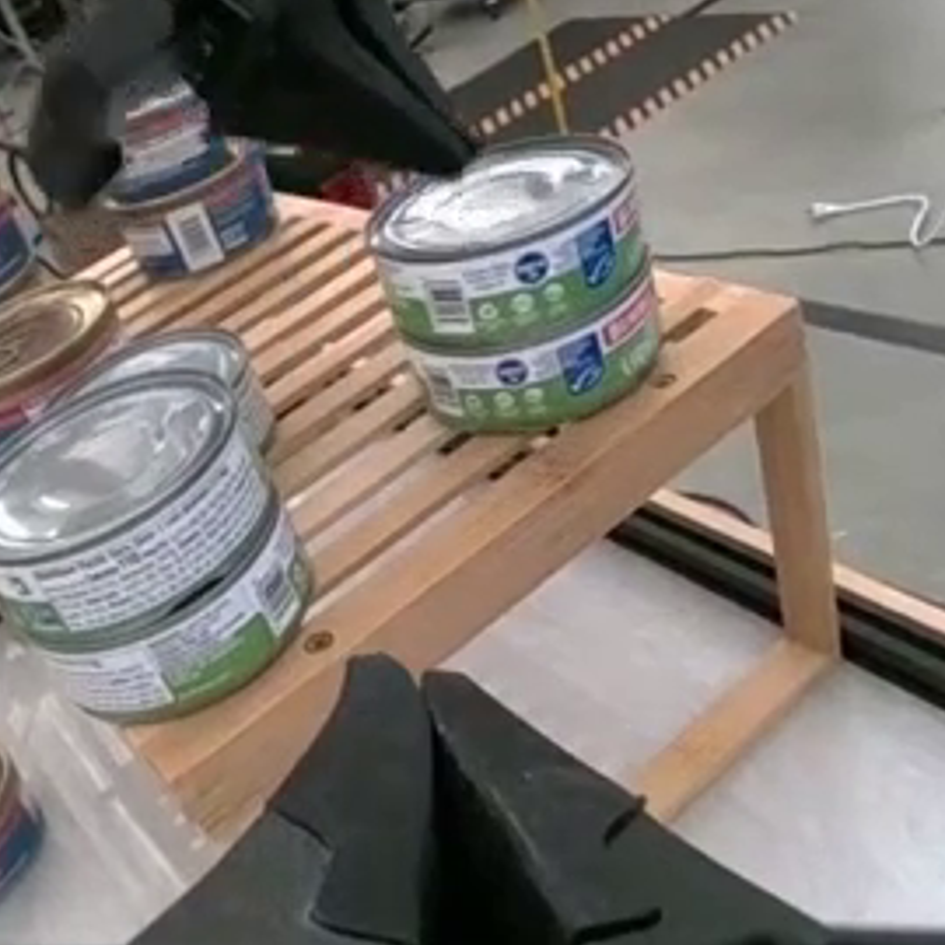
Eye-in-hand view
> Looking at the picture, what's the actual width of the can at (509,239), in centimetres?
about 8 cm
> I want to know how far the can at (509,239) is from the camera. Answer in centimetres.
about 33 cm
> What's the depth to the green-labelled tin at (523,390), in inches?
about 14 in
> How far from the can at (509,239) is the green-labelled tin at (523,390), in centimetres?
about 5 cm
